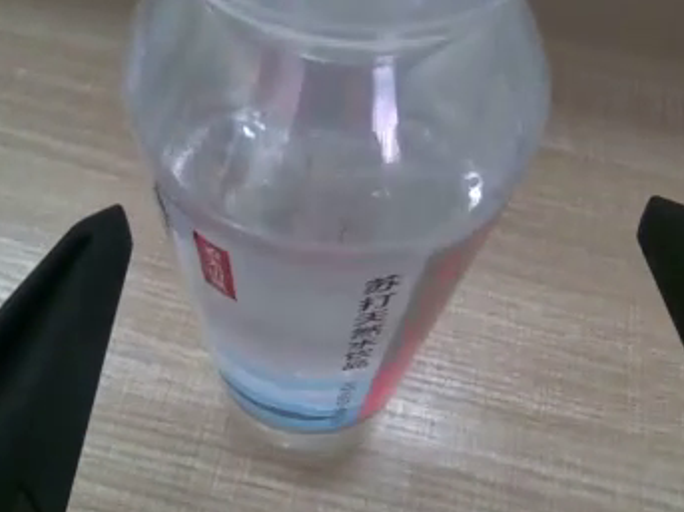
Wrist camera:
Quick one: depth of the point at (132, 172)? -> 0.265 m.
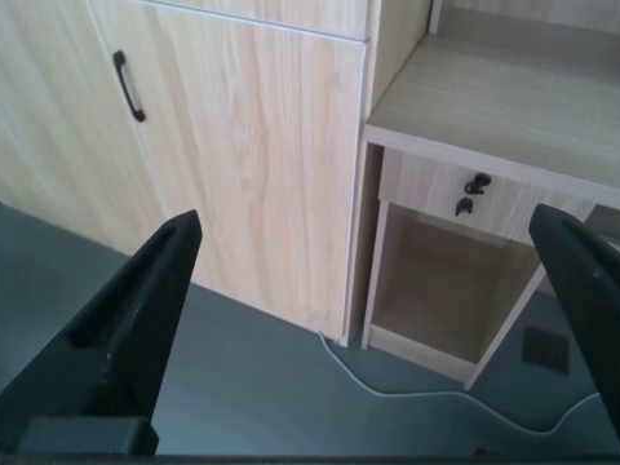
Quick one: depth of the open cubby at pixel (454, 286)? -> 0.966 m.
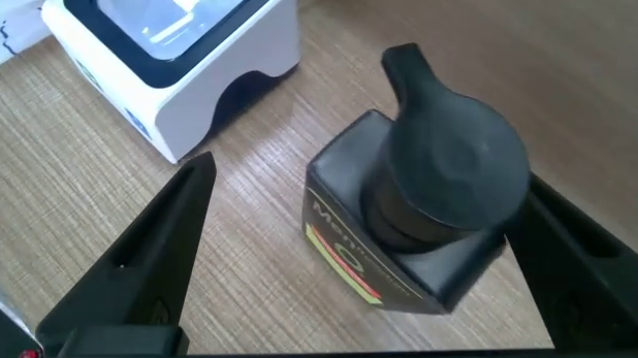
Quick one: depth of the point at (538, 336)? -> 0.200 m.
